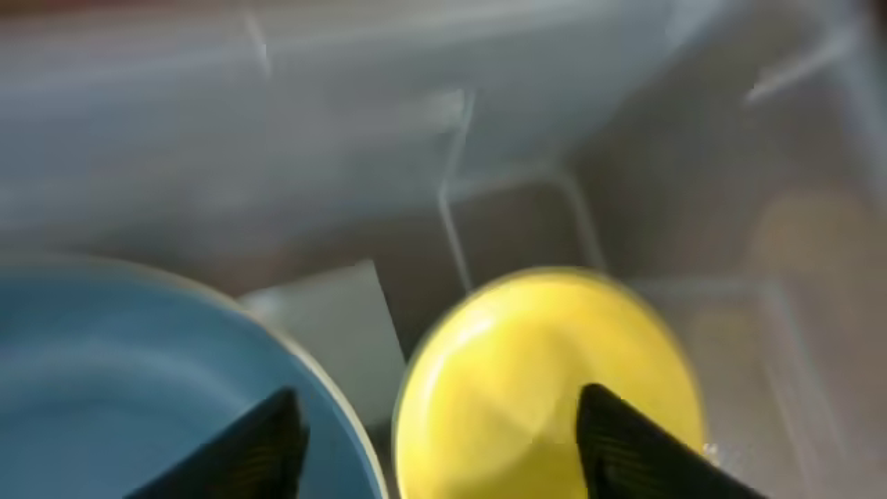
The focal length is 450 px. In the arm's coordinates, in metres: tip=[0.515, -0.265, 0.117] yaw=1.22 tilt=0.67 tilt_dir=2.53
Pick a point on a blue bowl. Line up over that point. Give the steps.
Blue bowl: pixel (124, 374)
Where the gripper would land: (405, 379)
Error right in the picture: about -0.100 m
Error up in the picture: about 0.000 m
Picture right, in the arm's axes = (cos(yaw), sin(yaw)) = (cos(1.22), sin(1.22)) = (0.344, 0.939)
Picture up, in the arm's axes = (-sin(yaw), cos(yaw)) = (-0.939, 0.344)
Move = error right * picture right + error up * picture up = -0.100 * (0.344, 0.939) + 0.000 * (-0.939, 0.344) = (-0.034, -0.094) m
Goal = tip + move = (0.515, -0.265) + (-0.034, -0.094) = (0.481, -0.359) m
Distance to move = sqrt((-0.034)^2 + (-0.094)^2) = 0.100 m
Lined up already (within 0.02 m)? 0.100 >= 0.02, so no
